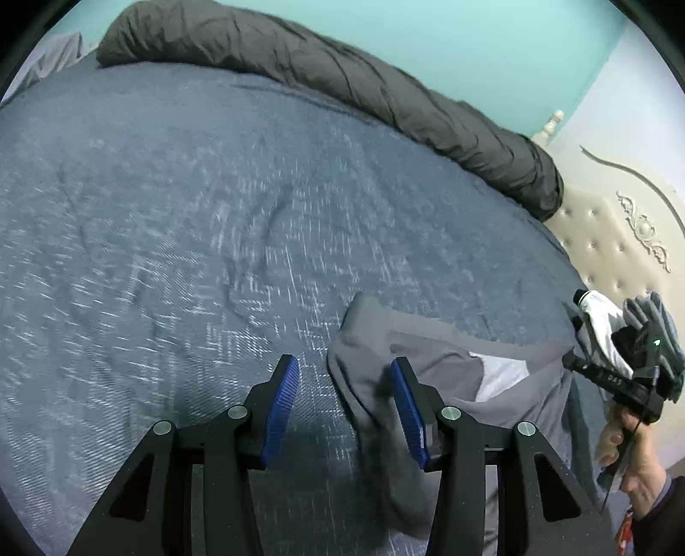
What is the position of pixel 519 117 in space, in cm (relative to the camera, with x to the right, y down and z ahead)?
(83.3, -82.4, 82.6)

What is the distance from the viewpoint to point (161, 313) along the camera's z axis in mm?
111

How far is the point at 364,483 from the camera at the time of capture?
0.109 meters

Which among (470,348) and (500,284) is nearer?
(470,348)

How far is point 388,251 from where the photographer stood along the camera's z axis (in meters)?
0.240

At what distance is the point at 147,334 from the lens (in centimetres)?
10.1

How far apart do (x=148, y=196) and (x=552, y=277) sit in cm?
83.9

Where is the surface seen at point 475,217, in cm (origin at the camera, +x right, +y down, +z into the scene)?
(27.3, -15.6, 48.5)

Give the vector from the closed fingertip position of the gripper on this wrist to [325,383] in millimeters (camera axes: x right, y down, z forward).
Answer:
(-10, 15, 5)

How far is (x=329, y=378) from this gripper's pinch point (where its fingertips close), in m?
0.017

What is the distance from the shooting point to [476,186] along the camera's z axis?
2.243 feet

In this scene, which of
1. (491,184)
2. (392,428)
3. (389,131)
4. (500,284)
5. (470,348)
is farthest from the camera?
(491,184)

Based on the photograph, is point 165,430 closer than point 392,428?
Yes

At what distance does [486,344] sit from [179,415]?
244 mm

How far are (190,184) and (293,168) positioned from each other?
0.388 feet

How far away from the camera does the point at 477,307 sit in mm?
264

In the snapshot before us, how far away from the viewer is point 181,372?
0.102 meters

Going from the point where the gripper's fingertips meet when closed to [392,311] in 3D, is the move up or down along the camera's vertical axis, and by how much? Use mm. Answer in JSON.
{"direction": "up", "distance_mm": 21}

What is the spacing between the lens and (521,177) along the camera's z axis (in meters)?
0.753

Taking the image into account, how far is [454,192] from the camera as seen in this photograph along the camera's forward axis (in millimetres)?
514

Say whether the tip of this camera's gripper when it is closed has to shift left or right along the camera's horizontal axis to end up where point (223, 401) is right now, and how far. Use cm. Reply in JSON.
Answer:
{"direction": "left", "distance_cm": 5.5}

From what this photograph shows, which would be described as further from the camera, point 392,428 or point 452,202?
point 452,202

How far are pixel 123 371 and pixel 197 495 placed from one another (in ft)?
0.210

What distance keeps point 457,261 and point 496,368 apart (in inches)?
5.91

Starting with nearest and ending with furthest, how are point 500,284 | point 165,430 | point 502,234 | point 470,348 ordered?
point 165,430 < point 470,348 < point 500,284 < point 502,234

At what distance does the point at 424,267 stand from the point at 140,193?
265 millimetres

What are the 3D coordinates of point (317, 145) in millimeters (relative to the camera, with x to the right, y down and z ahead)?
(-37, -206, 328)
